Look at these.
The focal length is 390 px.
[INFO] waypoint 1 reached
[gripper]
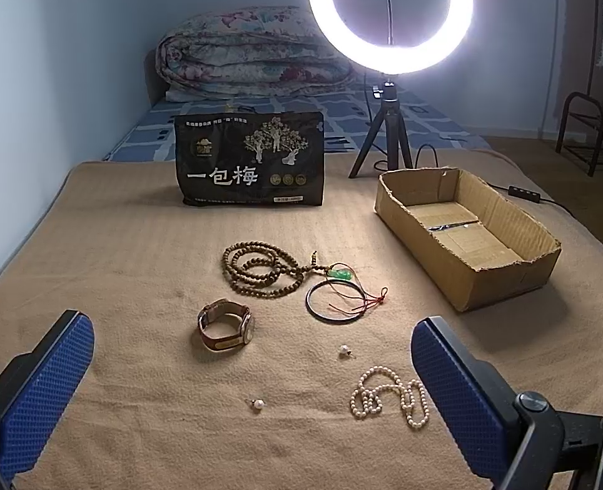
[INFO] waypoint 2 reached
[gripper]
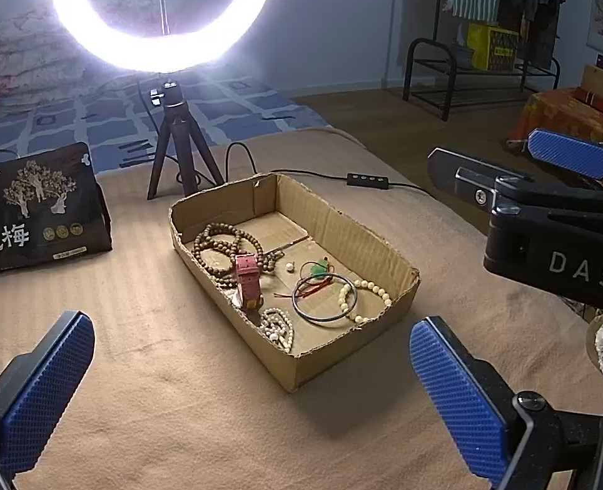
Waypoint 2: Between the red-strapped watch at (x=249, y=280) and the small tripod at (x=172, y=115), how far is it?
My estimate is 24.3 cm.
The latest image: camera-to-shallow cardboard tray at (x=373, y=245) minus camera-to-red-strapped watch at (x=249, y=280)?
Just about 5.7 cm.
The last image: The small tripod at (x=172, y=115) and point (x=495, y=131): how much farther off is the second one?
Looks like 137.6 cm.
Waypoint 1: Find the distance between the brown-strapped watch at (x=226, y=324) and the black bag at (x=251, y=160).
It comes to 28.9 cm.
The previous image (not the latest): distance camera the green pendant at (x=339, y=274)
It's roughly 48.2 cm from the lens.
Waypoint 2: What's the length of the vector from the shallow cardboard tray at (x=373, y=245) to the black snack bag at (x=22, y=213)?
Straight line: 42.8 cm.
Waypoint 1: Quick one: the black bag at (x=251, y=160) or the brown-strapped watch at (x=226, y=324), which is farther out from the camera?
My answer is the black bag.
